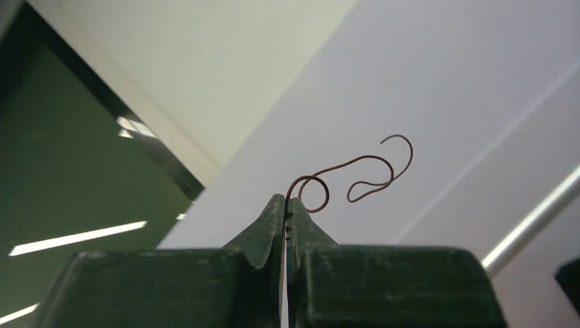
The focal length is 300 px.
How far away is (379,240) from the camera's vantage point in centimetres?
54.0

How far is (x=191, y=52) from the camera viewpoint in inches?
27.97

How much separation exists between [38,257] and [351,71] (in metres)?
1.076

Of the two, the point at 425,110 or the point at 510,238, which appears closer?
the point at 510,238

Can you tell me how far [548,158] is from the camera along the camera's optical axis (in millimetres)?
469

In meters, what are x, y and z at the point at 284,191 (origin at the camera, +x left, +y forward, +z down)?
(0.010, 0.587, 0.051)

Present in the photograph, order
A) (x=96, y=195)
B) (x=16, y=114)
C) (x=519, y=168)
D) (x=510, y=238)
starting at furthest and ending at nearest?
1. (x=16, y=114)
2. (x=96, y=195)
3. (x=519, y=168)
4. (x=510, y=238)

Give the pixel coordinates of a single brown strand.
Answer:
(353, 160)

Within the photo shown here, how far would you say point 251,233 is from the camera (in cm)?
9.4

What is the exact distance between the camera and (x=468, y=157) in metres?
0.502

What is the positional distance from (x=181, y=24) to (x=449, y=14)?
23.03 inches

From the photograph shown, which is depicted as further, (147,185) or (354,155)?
(147,185)

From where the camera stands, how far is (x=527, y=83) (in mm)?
476

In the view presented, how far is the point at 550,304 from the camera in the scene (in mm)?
468

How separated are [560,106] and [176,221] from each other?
819mm

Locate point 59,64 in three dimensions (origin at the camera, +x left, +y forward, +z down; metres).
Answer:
(0.683, 0.865, -0.300)

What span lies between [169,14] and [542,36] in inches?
30.21

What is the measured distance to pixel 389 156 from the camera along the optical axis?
536mm
